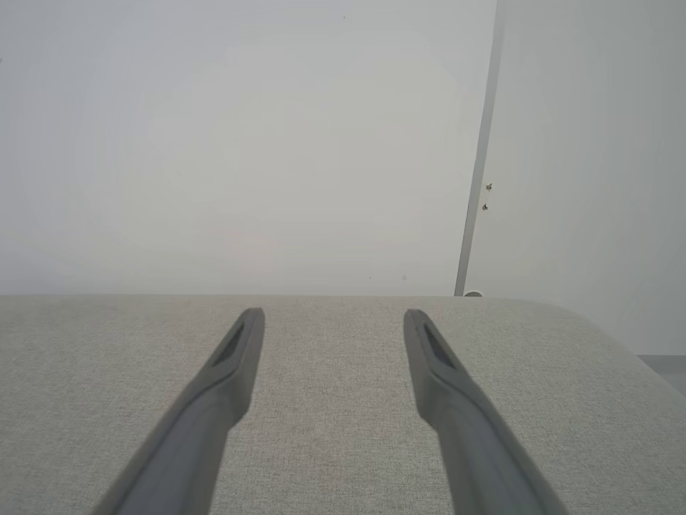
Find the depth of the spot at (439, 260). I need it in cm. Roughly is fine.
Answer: 66 cm
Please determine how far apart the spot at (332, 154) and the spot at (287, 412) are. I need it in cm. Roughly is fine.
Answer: 42 cm
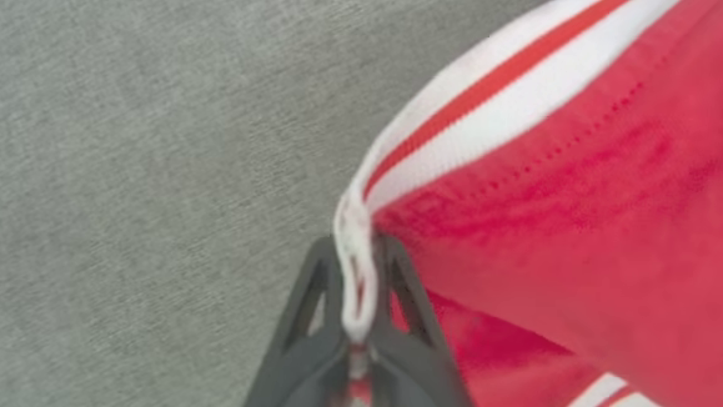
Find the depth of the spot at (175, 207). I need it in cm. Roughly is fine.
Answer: 21 cm
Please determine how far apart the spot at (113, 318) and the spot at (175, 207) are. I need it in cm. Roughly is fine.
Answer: 4 cm
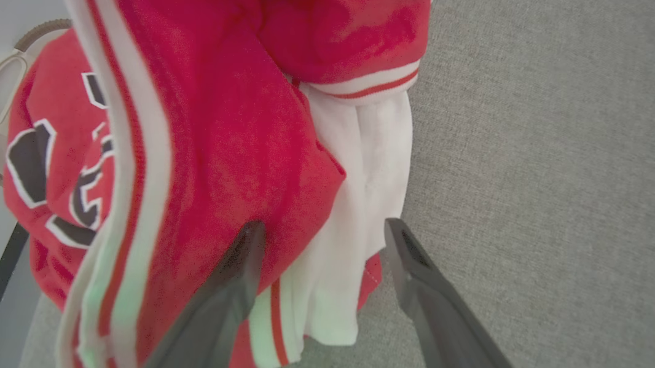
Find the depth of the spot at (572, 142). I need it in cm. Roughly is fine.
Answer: 15 cm
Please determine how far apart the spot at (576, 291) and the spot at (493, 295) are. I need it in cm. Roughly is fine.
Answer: 4 cm
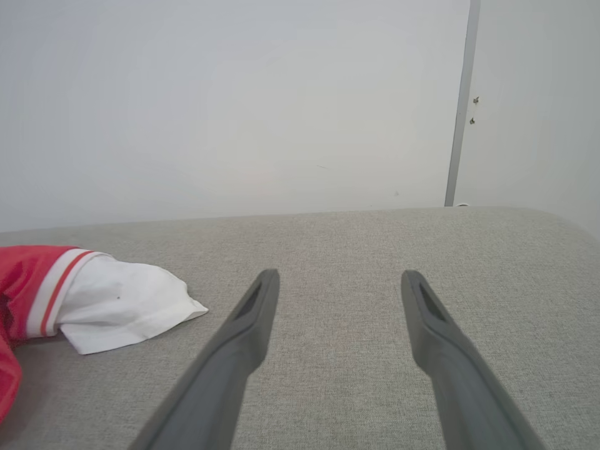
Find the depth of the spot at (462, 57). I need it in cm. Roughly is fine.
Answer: 49 cm
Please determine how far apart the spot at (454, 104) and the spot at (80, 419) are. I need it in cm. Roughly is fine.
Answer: 62 cm
